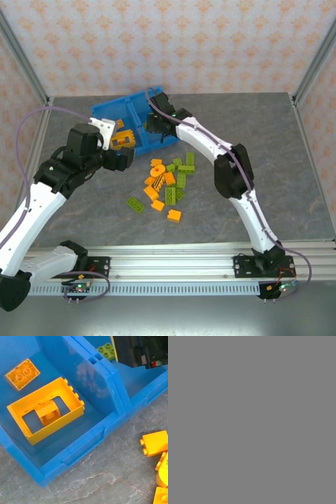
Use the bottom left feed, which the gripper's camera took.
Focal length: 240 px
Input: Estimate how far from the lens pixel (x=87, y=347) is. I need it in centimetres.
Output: 32.5
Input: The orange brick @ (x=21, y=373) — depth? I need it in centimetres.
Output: 42.1
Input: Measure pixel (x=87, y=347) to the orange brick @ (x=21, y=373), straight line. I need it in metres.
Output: 0.146
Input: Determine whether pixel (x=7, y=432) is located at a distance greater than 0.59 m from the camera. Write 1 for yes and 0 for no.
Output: 0
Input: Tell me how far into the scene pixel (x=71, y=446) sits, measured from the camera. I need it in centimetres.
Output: 32.5
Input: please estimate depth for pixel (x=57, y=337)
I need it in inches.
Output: 14.0
